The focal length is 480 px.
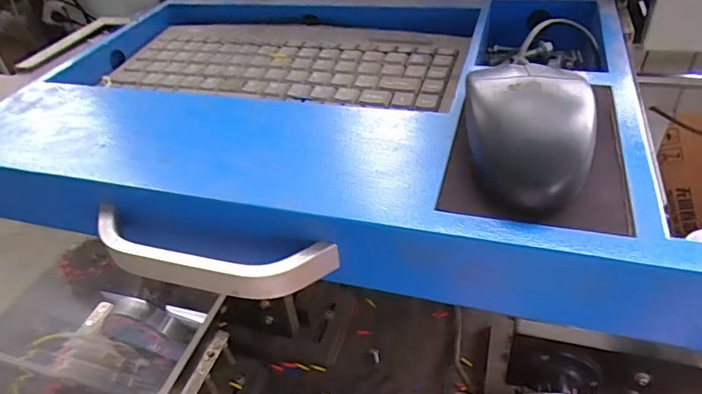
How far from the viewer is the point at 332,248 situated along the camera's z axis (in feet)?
0.753

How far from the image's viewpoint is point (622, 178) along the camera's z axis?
22.1 cm

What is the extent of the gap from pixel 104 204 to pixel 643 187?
271 mm

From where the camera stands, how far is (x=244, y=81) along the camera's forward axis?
0.373 m

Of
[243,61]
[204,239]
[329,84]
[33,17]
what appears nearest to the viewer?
[204,239]

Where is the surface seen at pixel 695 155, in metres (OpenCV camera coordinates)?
(0.836, -0.099, 1.164)

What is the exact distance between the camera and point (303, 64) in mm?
385

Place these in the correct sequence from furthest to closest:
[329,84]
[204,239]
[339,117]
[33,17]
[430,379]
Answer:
[33,17]
[430,379]
[329,84]
[339,117]
[204,239]

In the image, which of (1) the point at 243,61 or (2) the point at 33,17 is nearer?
(1) the point at 243,61

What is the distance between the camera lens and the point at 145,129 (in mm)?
303

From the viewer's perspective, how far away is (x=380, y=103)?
1.096 ft

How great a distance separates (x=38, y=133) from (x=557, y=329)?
0.433m

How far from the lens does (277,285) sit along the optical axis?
0.728ft

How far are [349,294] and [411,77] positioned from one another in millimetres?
343

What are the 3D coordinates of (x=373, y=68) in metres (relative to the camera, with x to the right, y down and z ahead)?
(0.017, -0.099, 0.369)

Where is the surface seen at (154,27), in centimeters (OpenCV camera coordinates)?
(-18.9, -16.3, 46.0)

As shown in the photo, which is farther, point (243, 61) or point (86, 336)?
point (86, 336)

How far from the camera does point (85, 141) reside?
0.956 feet

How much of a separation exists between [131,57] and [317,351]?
378 millimetres

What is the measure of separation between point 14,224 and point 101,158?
100 millimetres

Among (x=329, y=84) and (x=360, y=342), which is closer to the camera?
(x=329, y=84)

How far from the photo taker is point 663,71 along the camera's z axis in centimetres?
46.7

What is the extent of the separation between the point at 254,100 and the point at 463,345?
0.389m
